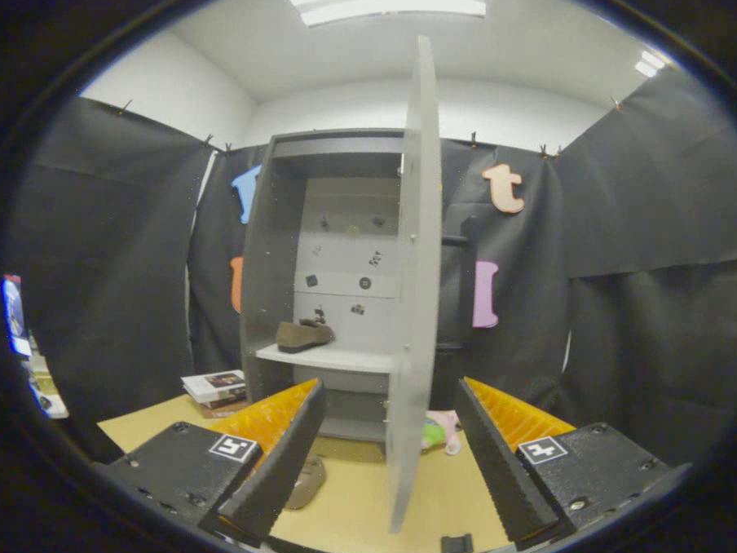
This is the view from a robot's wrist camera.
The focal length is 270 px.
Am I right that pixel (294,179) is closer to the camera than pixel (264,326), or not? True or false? False
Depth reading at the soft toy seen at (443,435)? ~59.0 centimeters
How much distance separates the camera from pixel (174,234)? ~100.5 centimeters
